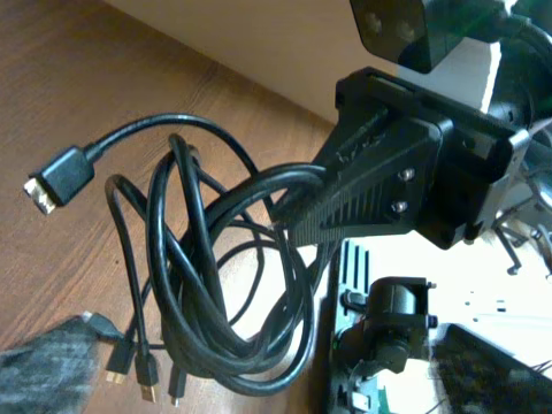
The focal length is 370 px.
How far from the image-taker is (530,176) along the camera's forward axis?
7.770 ft

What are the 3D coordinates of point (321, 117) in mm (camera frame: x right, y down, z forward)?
(108, -212, 891)

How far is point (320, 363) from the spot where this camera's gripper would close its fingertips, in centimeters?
44.0

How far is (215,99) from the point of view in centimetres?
75.0

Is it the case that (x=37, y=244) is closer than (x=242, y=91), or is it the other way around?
(x=37, y=244)

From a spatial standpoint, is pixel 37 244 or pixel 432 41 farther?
pixel 37 244

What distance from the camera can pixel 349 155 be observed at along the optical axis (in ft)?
0.58

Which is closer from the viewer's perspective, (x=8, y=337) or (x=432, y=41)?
(x=432, y=41)

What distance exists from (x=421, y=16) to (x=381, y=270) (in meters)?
0.55

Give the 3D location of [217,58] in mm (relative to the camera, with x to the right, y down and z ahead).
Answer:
(-131, -337, 841)

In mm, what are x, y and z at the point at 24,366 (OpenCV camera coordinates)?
(-47, 29, 68)

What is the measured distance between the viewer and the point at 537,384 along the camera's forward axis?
6.5cm

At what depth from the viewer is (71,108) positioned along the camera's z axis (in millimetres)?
571

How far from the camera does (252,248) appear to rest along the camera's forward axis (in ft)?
1.85

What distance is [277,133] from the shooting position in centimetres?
77.3

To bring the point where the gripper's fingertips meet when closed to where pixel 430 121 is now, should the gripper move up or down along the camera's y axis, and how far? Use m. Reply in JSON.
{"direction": "up", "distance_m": 0.073}

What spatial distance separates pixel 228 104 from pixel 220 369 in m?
0.68

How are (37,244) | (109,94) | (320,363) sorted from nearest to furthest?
1. (37,244)
2. (320,363)
3. (109,94)

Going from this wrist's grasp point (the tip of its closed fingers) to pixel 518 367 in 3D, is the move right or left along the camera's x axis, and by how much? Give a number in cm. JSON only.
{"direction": "right", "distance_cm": 4.8}

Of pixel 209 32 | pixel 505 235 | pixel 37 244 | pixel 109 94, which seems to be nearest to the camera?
pixel 37 244

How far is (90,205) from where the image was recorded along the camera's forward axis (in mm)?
487

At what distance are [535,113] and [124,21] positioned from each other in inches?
31.76

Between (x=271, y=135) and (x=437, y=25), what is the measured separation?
62.3 centimetres

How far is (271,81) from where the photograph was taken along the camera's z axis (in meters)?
0.85

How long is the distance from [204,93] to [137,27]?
0.726ft

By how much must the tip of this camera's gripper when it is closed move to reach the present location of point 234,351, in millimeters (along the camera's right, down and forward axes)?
(-14, 21, 47)

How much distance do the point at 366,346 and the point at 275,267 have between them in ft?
0.60
